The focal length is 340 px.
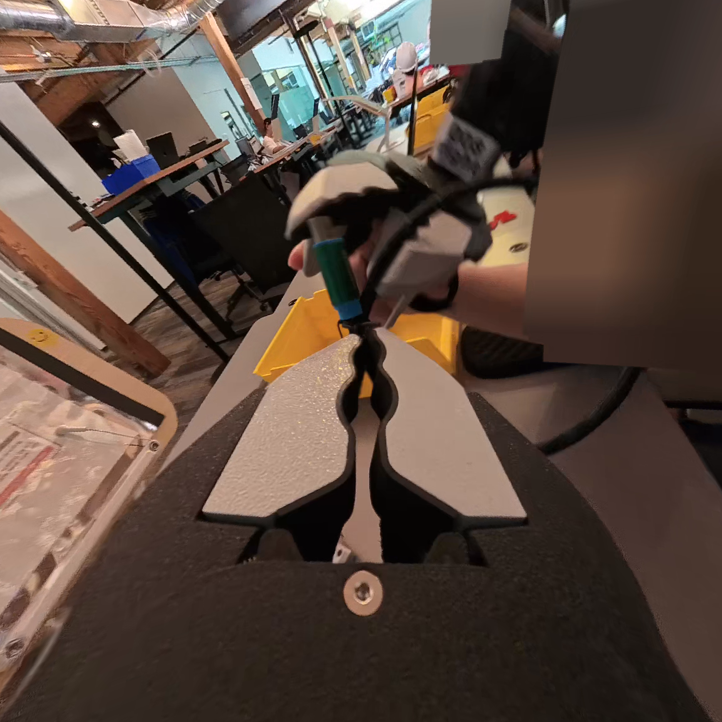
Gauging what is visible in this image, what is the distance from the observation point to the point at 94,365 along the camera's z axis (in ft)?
1.41

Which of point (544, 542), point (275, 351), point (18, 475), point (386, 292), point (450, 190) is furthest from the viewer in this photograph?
point (275, 351)

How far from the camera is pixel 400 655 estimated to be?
0.04 m

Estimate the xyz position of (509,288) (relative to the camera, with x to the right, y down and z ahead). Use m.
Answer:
(0.145, -0.071, 0.319)

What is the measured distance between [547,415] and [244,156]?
17.380ft

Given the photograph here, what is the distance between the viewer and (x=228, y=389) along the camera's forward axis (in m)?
0.74

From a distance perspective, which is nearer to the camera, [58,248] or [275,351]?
[275,351]

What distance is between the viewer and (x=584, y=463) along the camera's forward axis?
319mm

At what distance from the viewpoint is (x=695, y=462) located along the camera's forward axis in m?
0.28

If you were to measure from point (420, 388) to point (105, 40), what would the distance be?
6.03m

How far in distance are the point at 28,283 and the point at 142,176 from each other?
117.1 centimetres

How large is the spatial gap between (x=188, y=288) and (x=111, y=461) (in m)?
2.47

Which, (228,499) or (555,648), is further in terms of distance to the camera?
(228,499)

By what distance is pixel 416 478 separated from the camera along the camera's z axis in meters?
0.07

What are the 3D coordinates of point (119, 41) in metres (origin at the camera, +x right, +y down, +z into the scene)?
(-2.867, -3.813, 4.020)

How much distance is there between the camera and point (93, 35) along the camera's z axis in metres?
3.66

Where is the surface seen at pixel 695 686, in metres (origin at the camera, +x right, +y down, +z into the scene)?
(0.206, 0.199, 0.203)

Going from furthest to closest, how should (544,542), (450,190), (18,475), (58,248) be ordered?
1. (58,248)
2. (18,475)
3. (450,190)
4. (544,542)

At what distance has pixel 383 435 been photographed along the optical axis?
81 mm

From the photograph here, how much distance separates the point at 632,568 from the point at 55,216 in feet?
20.00

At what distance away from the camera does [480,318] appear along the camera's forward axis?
0.34m

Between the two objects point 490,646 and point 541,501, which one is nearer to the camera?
point 490,646

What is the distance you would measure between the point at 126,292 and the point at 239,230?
450.2cm
